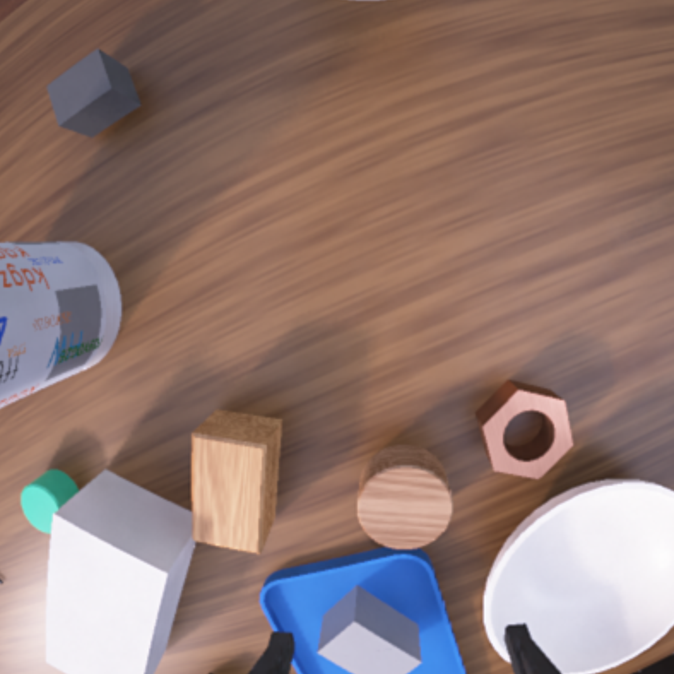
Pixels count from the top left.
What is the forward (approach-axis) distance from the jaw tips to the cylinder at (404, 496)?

7.6 centimetres

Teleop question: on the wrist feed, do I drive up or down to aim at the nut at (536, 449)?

up

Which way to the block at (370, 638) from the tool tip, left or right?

left

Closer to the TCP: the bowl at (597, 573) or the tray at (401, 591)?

the tray

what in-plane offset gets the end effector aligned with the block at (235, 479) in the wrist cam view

left by 6.8 centimetres; up by 2.7 centimetres

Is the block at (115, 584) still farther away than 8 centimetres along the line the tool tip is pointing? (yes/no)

no

